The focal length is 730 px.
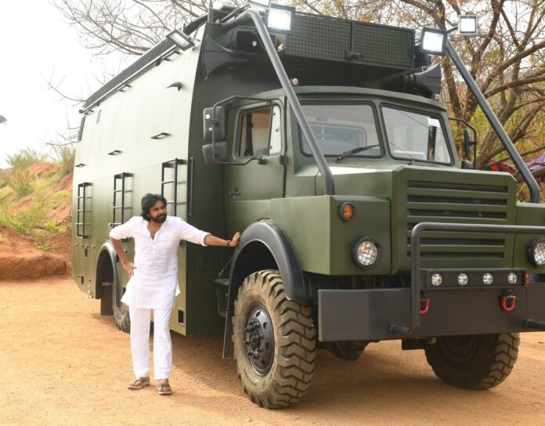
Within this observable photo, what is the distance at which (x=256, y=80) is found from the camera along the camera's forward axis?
7.19 meters

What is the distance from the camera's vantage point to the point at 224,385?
22.1ft

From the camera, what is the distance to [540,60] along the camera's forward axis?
12.7 meters

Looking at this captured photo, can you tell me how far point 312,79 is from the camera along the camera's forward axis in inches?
287

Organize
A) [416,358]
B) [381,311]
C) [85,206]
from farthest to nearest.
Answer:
1. [85,206]
2. [416,358]
3. [381,311]

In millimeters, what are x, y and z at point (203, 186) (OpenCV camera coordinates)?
(-658, -252, 6988)

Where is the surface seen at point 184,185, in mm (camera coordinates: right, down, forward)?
(-849, -260, 7008)

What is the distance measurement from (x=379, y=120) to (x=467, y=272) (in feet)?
5.89

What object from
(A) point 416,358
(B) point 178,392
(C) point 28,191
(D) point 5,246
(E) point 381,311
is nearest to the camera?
(E) point 381,311

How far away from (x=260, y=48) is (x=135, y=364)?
3.18 meters

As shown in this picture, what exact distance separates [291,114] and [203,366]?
9.67ft

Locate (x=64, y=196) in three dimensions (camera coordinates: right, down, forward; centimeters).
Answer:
(-782, -60, 2738)

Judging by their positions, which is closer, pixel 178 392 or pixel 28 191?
pixel 178 392

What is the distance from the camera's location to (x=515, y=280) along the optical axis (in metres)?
5.57

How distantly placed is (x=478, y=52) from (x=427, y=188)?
25.1 ft

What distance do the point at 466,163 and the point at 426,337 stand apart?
2.19 meters

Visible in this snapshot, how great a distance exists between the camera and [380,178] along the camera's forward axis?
5.42 metres

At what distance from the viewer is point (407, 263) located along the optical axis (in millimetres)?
5324

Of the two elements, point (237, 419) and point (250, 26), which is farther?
point (250, 26)

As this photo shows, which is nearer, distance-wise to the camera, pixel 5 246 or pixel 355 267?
pixel 355 267

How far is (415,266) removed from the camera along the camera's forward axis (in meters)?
5.03

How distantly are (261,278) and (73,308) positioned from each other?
7587mm

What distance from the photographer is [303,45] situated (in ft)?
22.3
